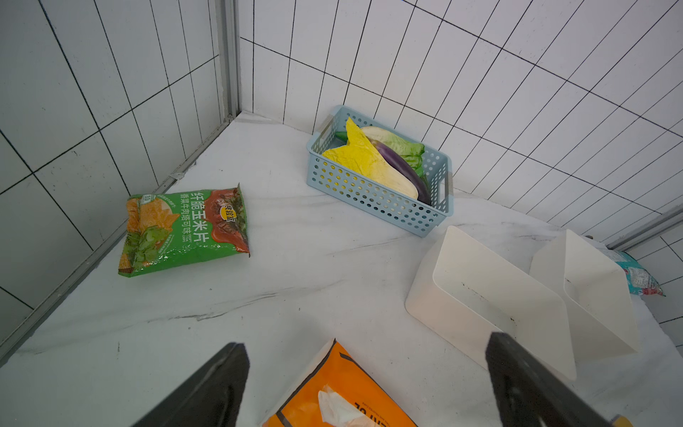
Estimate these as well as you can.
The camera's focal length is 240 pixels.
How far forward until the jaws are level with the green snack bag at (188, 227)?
21.0 cm from the fingertips.

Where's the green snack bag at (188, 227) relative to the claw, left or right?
Confirmed: left.

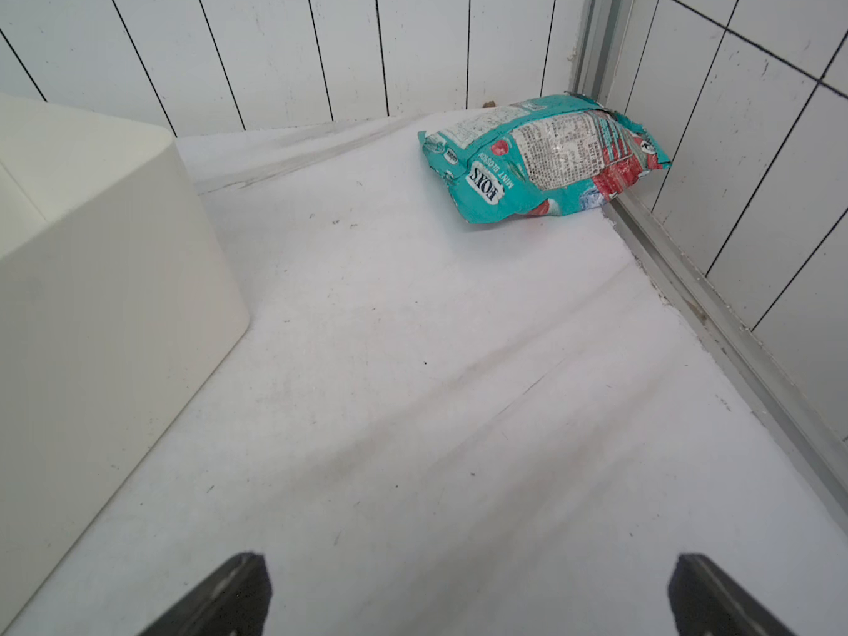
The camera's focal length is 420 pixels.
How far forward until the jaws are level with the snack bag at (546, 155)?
24.5 cm from the fingertips.

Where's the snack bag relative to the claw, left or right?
Confirmed: right.

